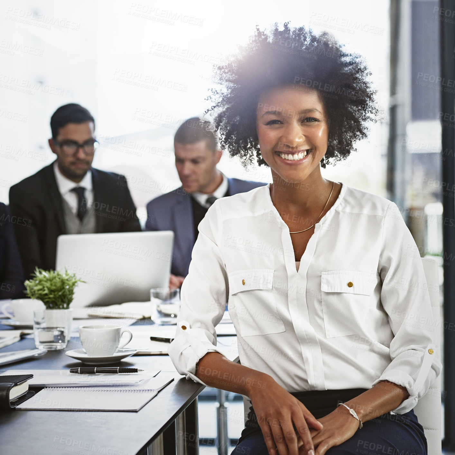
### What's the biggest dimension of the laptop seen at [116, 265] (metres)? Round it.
Around 0.3m

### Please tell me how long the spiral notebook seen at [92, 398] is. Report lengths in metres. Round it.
Around 0.3m

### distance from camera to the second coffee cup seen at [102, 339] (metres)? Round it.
Around 1.5m

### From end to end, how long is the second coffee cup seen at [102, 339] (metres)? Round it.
Around 0.1m

